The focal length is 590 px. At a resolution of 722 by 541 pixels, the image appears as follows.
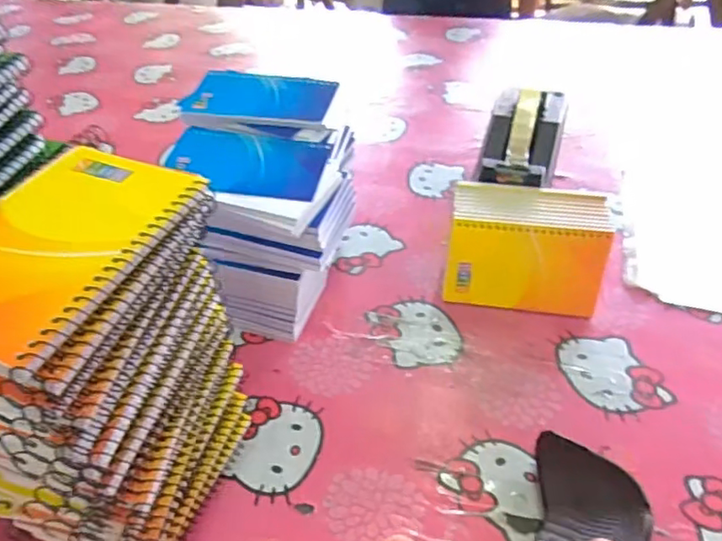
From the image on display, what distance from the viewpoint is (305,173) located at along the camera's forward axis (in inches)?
18.14

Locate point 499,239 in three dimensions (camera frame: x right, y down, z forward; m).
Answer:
(0.118, -0.026, 0.531)

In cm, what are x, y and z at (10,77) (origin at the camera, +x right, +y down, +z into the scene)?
(-20.5, -11.2, 33.3)

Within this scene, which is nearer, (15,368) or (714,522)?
(15,368)

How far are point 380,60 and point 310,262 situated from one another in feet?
2.220

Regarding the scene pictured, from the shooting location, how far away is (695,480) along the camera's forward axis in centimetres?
42.8

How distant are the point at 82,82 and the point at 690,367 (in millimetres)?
923

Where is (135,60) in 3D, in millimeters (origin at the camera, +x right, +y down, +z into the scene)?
(-388, -359, 1004)

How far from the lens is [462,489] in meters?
0.414

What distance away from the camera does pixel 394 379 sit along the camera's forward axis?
1.589 feet

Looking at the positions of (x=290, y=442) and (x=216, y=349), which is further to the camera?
(x=290, y=442)

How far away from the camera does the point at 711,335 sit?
538 millimetres

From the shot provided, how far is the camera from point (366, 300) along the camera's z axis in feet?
1.819

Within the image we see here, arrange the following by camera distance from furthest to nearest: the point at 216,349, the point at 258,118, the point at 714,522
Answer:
the point at 258,118
the point at 714,522
the point at 216,349

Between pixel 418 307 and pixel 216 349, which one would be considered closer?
pixel 216 349

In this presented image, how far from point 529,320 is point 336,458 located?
22.5 centimetres

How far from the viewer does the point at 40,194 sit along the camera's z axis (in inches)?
10.75

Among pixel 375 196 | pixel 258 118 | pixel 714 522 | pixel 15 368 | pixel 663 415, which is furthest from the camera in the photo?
pixel 375 196

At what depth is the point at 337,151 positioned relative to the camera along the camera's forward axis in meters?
0.544

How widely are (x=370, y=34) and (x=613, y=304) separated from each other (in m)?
0.781

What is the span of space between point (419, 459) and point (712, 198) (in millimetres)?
485

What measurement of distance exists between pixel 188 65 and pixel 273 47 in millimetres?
164

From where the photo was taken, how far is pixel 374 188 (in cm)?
70.0
